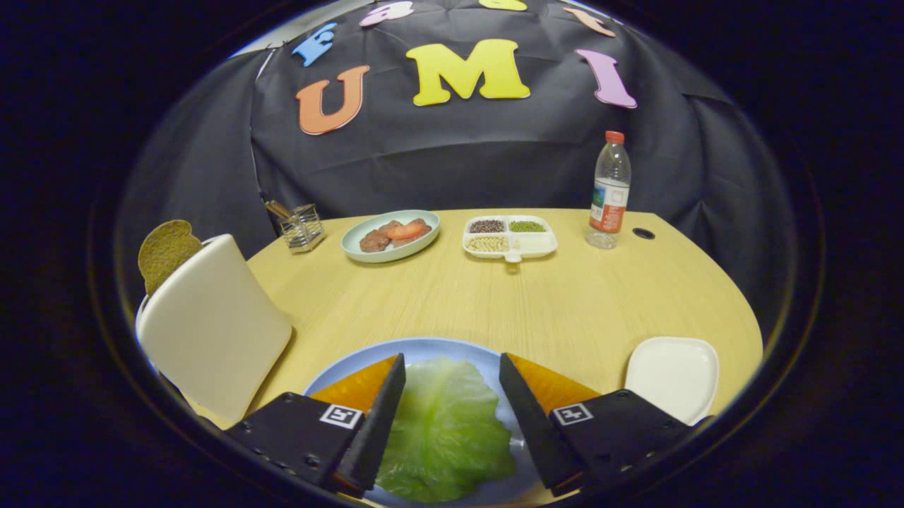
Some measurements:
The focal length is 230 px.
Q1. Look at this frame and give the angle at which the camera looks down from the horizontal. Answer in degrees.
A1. Roughly 32°.

